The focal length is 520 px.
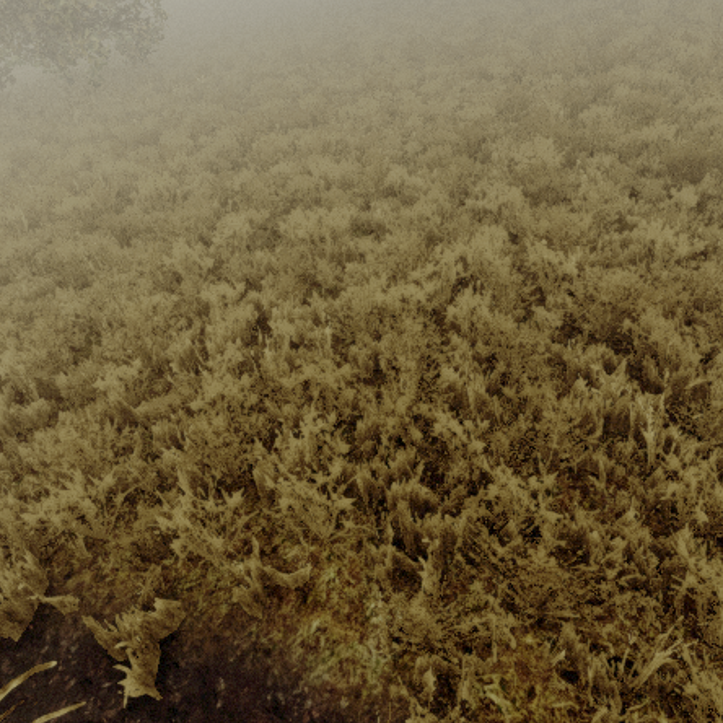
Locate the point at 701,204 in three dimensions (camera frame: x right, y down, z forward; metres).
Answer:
(4.32, -2.04, 6.57)

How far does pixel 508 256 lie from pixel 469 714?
4.27 m

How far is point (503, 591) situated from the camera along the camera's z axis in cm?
344

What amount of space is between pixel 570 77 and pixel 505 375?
31.1 ft

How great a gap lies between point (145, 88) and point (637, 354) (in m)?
16.8

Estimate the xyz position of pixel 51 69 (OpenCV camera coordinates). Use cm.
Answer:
(-989, -933, 1529)

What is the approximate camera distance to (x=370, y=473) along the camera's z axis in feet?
12.6

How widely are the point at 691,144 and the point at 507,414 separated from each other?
510 centimetres

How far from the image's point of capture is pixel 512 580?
127 inches

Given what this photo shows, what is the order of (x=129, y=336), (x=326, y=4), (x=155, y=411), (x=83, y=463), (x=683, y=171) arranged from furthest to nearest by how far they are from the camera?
1. (x=326, y=4)
2. (x=683, y=171)
3. (x=129, y=336)
4. (x=155, y=411)
5. (x=83, y=463)

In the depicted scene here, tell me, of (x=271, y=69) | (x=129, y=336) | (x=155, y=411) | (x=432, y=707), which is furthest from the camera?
(x=271, y=69)

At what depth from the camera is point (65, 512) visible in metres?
3.69

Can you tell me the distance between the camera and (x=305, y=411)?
4314mm

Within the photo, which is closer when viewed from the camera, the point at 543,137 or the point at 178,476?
the point at 178,476

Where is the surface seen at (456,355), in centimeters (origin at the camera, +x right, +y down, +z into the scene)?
(84, -8, 466)

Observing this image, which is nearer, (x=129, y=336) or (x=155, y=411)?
(x=155, y=411)

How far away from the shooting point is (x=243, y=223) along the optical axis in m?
6.99

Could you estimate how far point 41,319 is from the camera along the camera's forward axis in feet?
17.1

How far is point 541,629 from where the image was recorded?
326cm

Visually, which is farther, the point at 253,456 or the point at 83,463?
the point at 83,463

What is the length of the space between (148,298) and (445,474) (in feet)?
12.1

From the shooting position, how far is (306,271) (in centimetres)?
646

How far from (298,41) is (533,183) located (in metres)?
17.1
